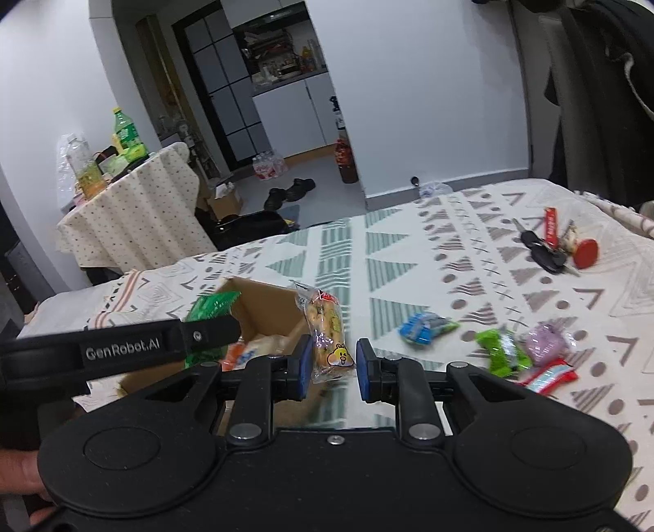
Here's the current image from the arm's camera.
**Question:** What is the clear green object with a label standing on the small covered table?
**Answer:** It is a green plastic drink bottle.

**Question:** What depth would a depth sensor at the camera report for the green packet @ (503, 352)? Answer in a sentence.
**Answer:** Relative to the camera, the green packet @ (503, 352) sits at a depth of 248 millimetres.

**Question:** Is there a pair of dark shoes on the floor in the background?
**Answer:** Yes, a pair of dark shoes is on the floor near the doorway.

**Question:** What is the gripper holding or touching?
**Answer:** The gripper appears to be holding a clear plastic snack packet with a yellow cartoon face on it.

